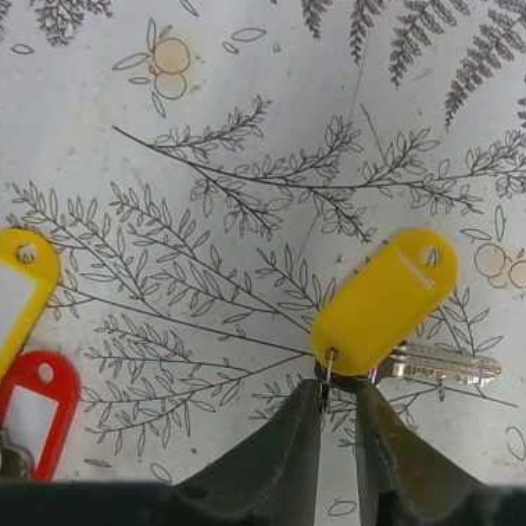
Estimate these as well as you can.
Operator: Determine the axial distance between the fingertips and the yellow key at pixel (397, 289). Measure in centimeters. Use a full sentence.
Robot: Ignoring sideways offset, the yellow key at pixel (397, 289) is ahead of the fingertips along the gripper's pointing direction by 2.4 cm.
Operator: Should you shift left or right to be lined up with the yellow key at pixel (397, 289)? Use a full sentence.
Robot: To bring the tool in line with the yellow key at pixel (397, 289), nudge it right.
